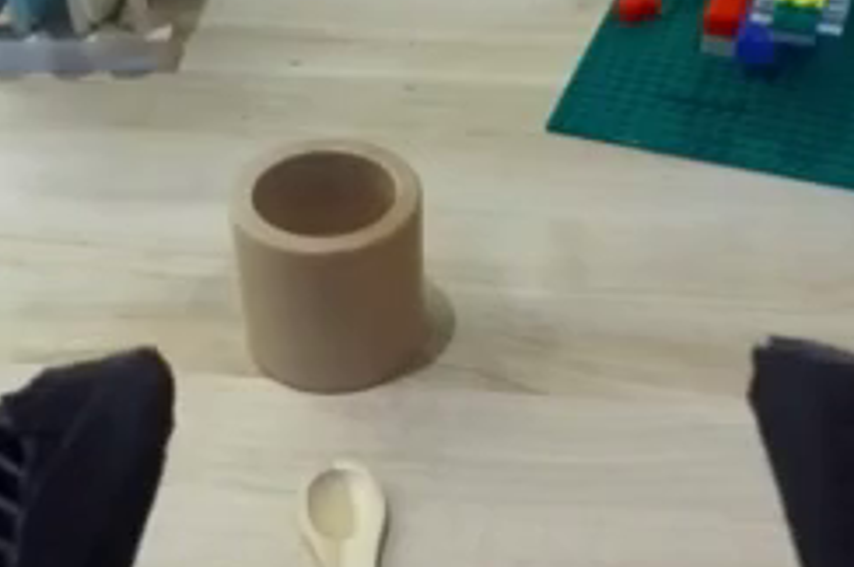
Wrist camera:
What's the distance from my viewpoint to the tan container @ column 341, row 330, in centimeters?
approx. 38.5 cm

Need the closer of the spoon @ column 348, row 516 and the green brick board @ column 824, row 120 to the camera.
the spoon

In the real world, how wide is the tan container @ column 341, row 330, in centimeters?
approx. 5.4 cm

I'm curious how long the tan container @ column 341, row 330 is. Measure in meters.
approx. 0.079 m

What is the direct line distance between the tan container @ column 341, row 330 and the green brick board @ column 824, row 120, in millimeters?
approx. 239 mm

